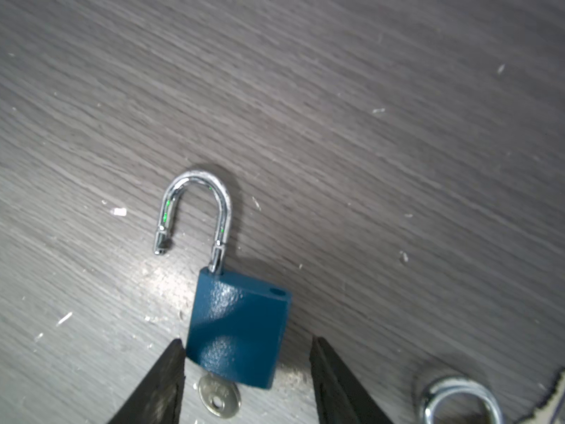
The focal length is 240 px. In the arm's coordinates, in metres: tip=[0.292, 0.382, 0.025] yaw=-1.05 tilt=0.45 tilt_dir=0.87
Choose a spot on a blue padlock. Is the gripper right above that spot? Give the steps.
Blue padlock: pixel (240, 308)
Where the gripper would land: (247, 350)
Gap right in the image ~ -0.001 m
Gap up in the image ~ 0.019 m
Image right, in the arm's axes = (cos(yaw), sin(yaw)) = (cos(-1.05), sin(-1.05)) = (0.498, -0.867)
Image up, in the arm's axes = (-sin(yaw), cos(yaw)) = (0.867, 0.498)
Move = gap right * image right + gap up * image up = -0.001 * (0.498, -0.867) + 0.019 * (0.867, 0.498) = (0.016, 0.010) m
Target = tip + move = (0.292, 0.382) + (0.016, 0.010) = (0.308, 0.392) m
Distance to move = sqrt(0.016**2 + 0.010**2) = 0.019 m
Lined up (within 0.02 m)? 0.019 < 0.02, so yes
